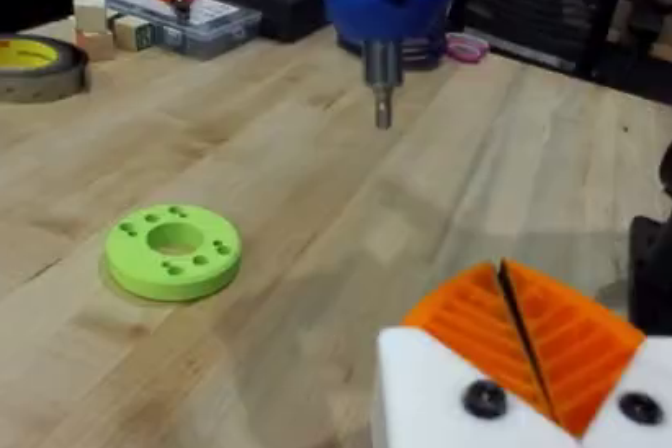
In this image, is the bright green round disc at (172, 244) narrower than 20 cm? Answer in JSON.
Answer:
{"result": true}
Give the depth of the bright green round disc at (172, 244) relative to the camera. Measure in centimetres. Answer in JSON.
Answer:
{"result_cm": 42.3}
